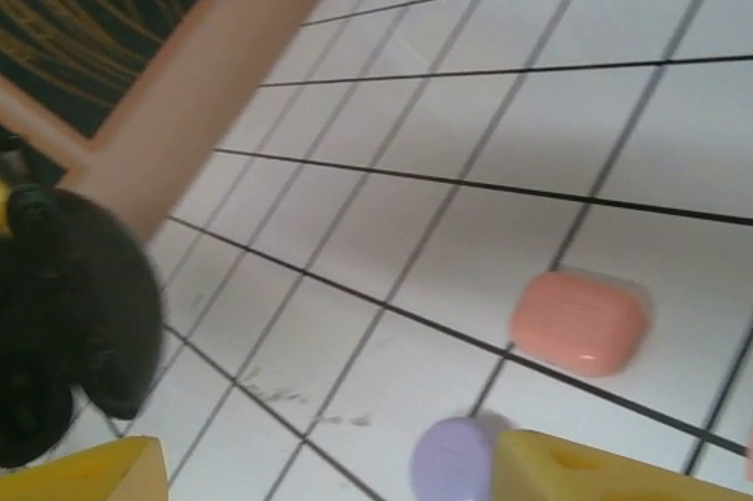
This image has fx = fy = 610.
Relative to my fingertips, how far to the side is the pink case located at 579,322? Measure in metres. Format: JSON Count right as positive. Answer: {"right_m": 0.120}
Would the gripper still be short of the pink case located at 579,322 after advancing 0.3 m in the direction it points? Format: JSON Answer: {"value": false}
